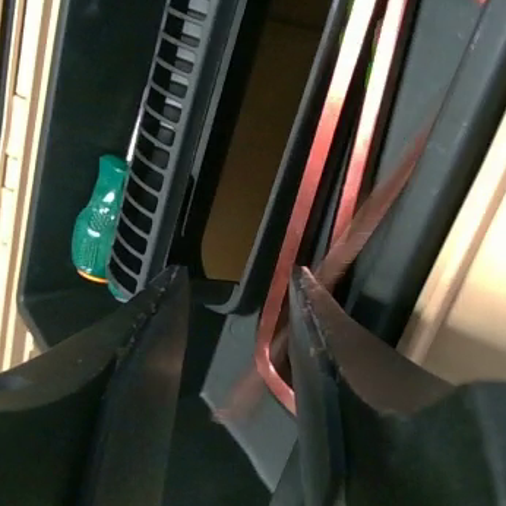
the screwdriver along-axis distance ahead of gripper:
0.09 m.
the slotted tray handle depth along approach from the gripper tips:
0.06 m.
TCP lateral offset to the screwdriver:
0.07 m to the left.
